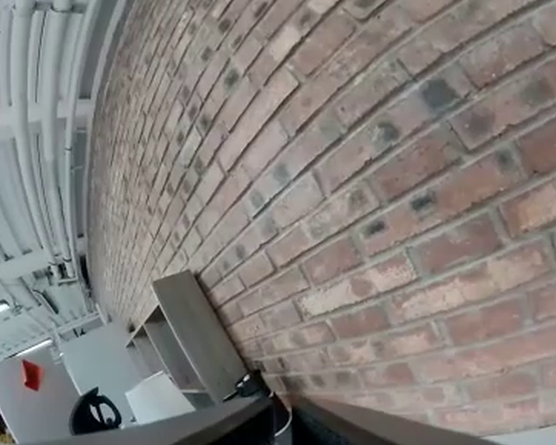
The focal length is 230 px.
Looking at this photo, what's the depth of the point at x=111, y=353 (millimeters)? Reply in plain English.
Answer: That's 1209 millimetres.
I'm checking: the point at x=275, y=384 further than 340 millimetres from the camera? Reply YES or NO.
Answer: YES
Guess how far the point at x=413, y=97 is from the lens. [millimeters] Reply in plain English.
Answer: Roughly 276 millimetres from the viewpoint.
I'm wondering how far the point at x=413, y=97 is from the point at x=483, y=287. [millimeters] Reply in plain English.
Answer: Just about 262 millimetres.
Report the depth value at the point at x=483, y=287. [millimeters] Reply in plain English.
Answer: Its depth is about 239 millimetres.
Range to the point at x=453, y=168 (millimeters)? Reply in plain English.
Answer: The point at x=453, y=168 sits about 257 millimetres away.
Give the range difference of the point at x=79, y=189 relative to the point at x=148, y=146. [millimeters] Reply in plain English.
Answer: The point at x=79, y=189 sits 901 millimetres further back.
